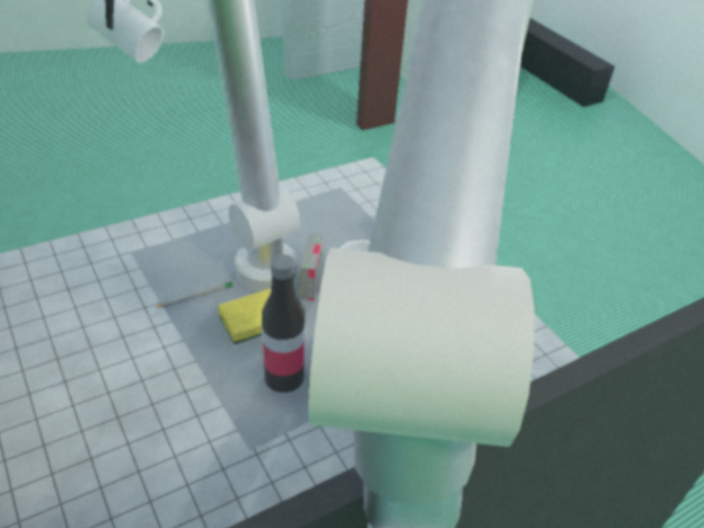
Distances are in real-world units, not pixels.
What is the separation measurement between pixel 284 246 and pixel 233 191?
1.742 meters

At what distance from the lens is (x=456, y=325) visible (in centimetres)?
25.5

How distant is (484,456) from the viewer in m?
0.465

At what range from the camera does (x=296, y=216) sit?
1097mm

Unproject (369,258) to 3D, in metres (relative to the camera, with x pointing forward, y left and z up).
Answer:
(0.279, -0.007, 0.002)

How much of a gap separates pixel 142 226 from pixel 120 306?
0.689ft

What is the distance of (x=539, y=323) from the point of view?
1.132m

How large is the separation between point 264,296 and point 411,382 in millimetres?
871

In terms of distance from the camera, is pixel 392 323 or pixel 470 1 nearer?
pixel 392 323

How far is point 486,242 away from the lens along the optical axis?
292 mm

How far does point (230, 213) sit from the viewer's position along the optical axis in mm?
1101

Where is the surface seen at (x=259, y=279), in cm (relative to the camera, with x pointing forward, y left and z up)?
(112.9, 15.4, -2.5)

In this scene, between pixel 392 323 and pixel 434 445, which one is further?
pixel 434 445

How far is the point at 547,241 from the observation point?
2.736 meters

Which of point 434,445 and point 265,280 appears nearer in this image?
point 434,445

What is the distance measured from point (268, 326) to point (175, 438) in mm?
203

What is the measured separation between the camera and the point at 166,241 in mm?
1240

